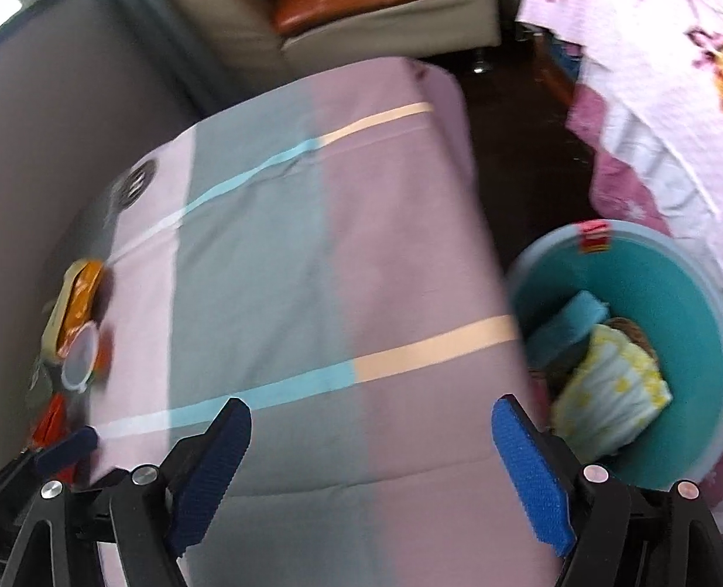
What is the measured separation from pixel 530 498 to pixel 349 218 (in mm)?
216

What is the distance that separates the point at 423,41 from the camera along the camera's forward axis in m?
0.859

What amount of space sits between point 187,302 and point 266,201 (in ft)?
0.356

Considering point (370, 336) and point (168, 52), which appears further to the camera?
point (168, 52)

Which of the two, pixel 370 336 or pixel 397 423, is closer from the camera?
pixel 397 423

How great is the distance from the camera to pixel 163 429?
0.237 metres

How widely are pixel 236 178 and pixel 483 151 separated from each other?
804 mm

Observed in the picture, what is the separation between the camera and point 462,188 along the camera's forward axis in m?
0.240

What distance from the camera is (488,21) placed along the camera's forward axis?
795mm

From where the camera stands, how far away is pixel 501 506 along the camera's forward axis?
6.03 inches

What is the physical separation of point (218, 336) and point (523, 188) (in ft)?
2.751

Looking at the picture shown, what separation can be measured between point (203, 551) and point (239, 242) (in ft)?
0.791

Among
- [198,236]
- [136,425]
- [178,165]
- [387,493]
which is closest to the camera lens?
[387,493]

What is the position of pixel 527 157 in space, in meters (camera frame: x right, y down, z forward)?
(0.449, -0.378, 0.863)

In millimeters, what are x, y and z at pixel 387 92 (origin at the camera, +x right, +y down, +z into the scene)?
(24, -196, 311)

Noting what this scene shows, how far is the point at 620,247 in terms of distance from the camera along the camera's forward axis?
25.8cm

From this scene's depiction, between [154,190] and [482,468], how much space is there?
0.439m

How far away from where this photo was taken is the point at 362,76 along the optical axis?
0.337 metres

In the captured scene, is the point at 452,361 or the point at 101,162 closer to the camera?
the point at 452,361

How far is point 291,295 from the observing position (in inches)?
9.61

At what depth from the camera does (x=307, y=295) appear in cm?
24.0

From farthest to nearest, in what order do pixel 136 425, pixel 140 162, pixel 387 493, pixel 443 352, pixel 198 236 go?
pixel 140 162 → pixel 198 236 → pixel 136 425 → pixel 443 352 → pixel 387 493

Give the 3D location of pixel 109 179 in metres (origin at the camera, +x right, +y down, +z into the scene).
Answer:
(-0.580, -0.268, 0.653)
